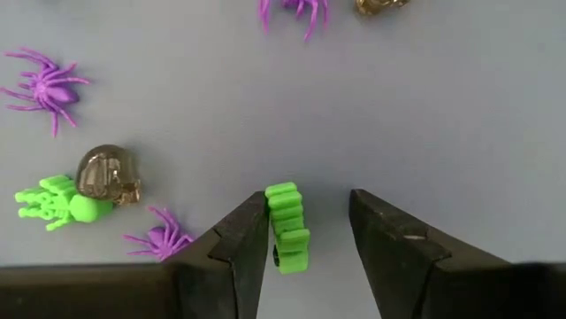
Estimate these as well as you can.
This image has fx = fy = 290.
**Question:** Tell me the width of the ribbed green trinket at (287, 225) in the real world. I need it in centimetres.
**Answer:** 1.1 centimetres

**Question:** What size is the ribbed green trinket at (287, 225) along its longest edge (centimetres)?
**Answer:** 3.3 centimetres

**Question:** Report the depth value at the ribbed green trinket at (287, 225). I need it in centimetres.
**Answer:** 10.1 centimetres

